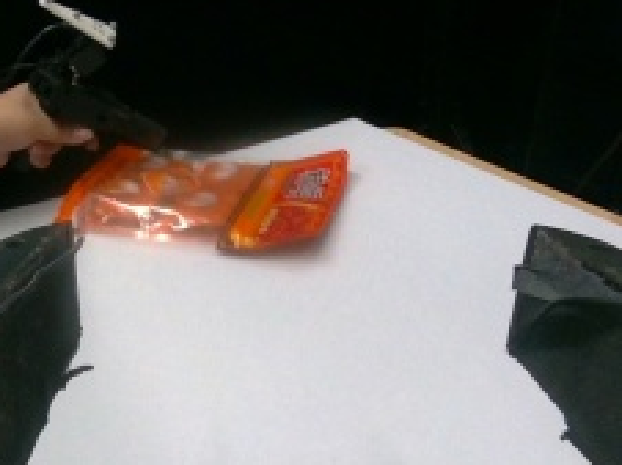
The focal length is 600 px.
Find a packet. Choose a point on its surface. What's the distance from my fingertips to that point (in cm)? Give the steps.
Where the fingertips would meet: at (282, 267), depth ≈ 11.2 cm
Packet: at (152, 196), depth ≈ 57.6 cm
Forward = object depth - fingertip depth = 57.6 - 11.2 = 46.4 cm
Right of the fingertips ≈ -8.8 cm
Down from the fingertips ≈ -4.1 cm
Total distance = sqrt(forward^2 + right^2 + down^2) = sqrt(46.4^2 + (-8.8)^2 + (-4.1)^2) = 47.4 cm
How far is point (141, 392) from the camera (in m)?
0.376
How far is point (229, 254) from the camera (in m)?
0.512
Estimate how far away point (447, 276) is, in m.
0.460
